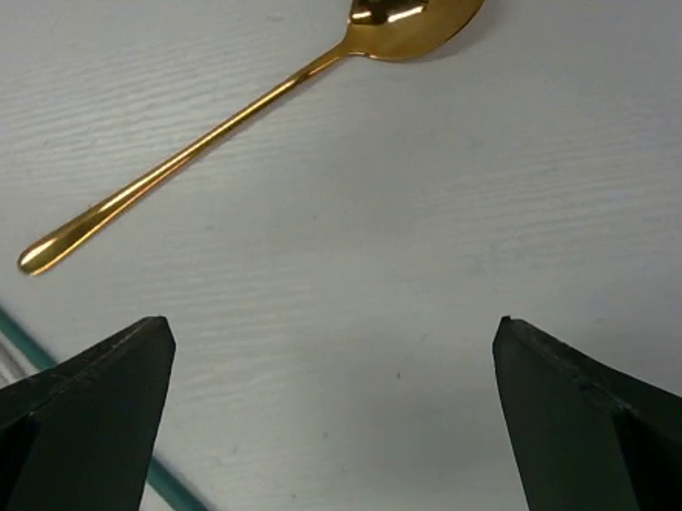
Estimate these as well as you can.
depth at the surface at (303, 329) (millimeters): 230
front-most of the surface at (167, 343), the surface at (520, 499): surface at (167, 343)
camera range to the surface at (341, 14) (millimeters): 221
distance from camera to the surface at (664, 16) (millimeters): 212
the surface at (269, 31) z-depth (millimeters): 224
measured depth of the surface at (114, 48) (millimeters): 230
